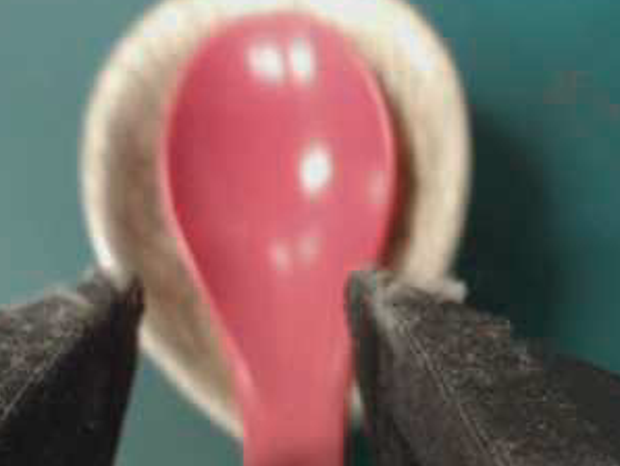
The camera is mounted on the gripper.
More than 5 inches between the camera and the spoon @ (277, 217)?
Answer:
yes
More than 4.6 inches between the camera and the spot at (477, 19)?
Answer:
yes
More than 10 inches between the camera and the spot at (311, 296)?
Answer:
no
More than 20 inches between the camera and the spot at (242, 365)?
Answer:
no
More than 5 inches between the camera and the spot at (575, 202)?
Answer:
yes
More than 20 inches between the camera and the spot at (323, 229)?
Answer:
no
